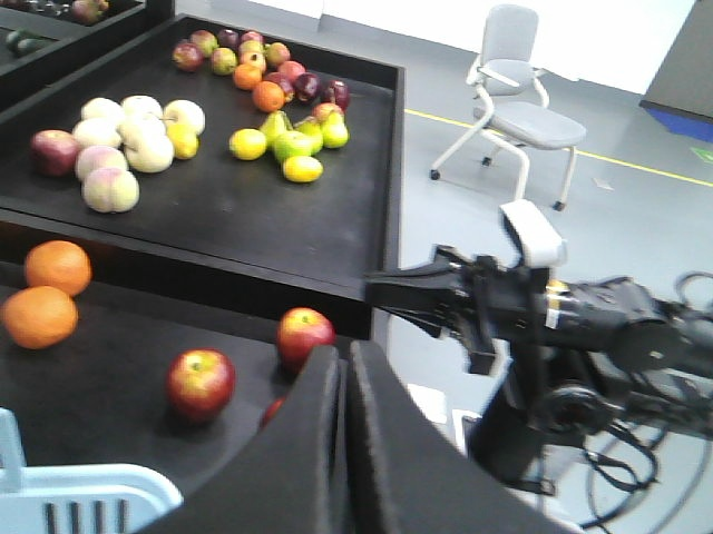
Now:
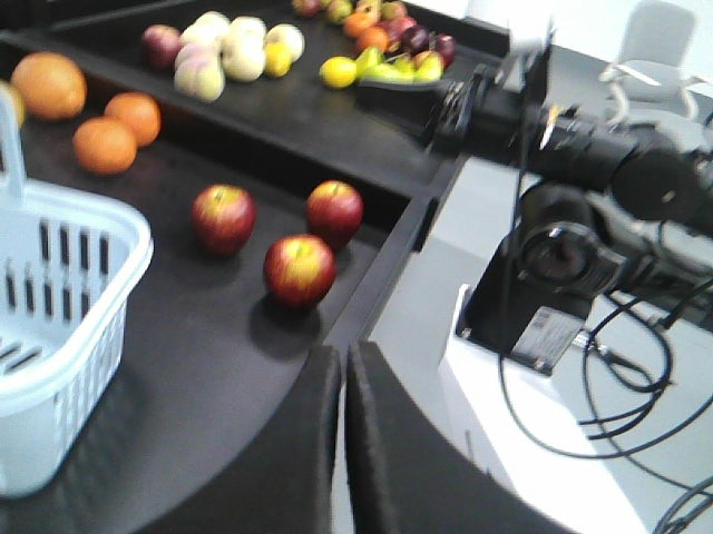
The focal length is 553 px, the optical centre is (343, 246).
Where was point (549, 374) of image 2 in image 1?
[553, 494]
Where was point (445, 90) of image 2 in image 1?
[451, 288]
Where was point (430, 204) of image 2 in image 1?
hidden
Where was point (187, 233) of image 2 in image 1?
[158, 398]
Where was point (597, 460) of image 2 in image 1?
out of view
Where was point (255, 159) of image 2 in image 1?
[203, 285]
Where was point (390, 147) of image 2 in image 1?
[322, 226]
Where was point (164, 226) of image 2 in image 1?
[131, 397]
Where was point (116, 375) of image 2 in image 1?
out of view
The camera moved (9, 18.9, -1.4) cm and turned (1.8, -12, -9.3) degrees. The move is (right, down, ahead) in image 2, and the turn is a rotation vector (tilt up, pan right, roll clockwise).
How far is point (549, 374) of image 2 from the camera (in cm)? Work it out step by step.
In image 1: (553, 494)
Lens distortion: small
Without the rotation = (553, 494) rotated by (-1.8, 12, 9.3) degrees = (652, 587)
Disparity in y = 587 - 374 = 213 px
Pixels from centre = 587 - 246 = 341 px
Depth = (focal length × move down - pixels from centre × move ahead) / disparity = (553 × 18.9 - 341 × (-1.4)) / 213 = (10451.7 - (-477.4)) / 213 = 10929.1 / 213 = 51.3 cm
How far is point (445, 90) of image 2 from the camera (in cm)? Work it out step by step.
In image 1: (451, 288)
Lens distortion: small
Without the rotation = (451, 288) rotated by (-1.8, 12, 9.3) degrees = (568, 337)
Disparity in y = 337 - 90 = 247 px
Pixels from centre = 337 - 246 = 91 px
Depth = (focal length × move down - pixels from centre × move ahead) / disparity = (553 × 18.9 - 91 × (-1.4)) / 247 = (10451.7 - (-127.4)) / 247 = 10579.1 / 247 = 42.8 cm
